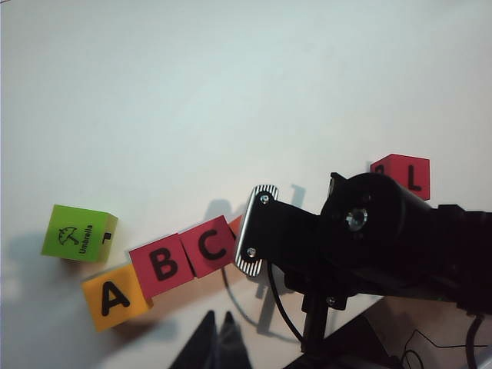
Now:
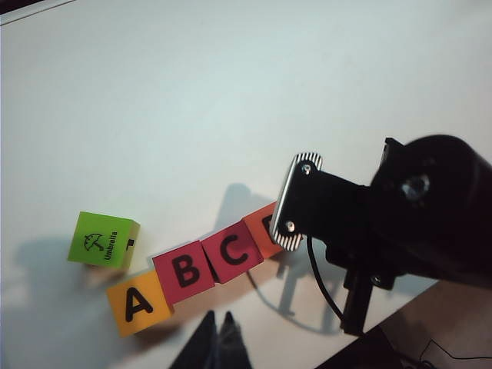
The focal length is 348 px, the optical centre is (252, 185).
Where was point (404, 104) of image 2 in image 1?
[387, 96]
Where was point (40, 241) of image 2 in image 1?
[15, 235]
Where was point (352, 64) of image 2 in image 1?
[335, 56]
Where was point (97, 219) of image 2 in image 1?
[71, 212]
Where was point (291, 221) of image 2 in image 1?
moved
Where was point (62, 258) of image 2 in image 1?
[37, 252]
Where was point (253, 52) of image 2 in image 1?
[235, 42]
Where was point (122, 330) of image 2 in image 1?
[98, 324]
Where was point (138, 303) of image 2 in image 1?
[115, 297]
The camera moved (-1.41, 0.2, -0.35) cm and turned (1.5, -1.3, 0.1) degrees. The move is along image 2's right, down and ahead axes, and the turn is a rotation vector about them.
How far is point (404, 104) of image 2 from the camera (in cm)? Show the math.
In image 1: (387, 96)
Lens distortion: small
Corrected for the turn = (387, 96) rotated by (-1.5, 1.3, -0.1) degrees = (395, 105)
Disparity in x = 395 - 404 = -9 px, too small to triangulate
Depth by eye ≈ 49.8 cm
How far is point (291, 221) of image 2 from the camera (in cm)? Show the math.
In image 1: it moved, so can't triangulate
Depth by eye ≈ 26.2 cm
